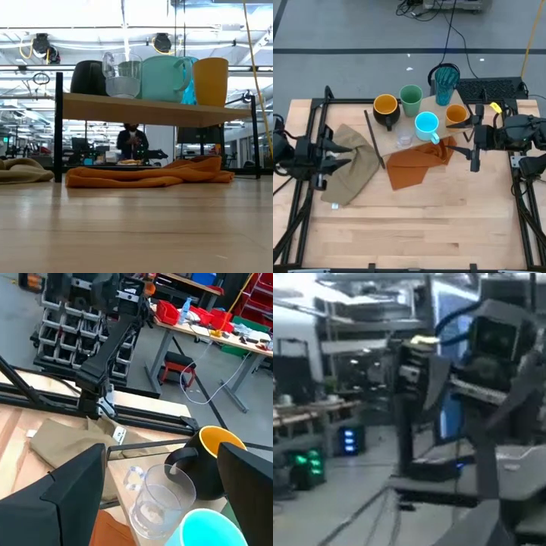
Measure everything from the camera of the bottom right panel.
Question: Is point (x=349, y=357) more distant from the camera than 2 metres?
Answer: Yes

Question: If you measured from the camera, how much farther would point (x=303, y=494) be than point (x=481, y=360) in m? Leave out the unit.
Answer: 4.75

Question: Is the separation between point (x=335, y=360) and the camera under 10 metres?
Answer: Yes

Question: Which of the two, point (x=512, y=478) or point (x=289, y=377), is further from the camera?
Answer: point (x=289, y=377)

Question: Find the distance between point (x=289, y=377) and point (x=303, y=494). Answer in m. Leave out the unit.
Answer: 1.30

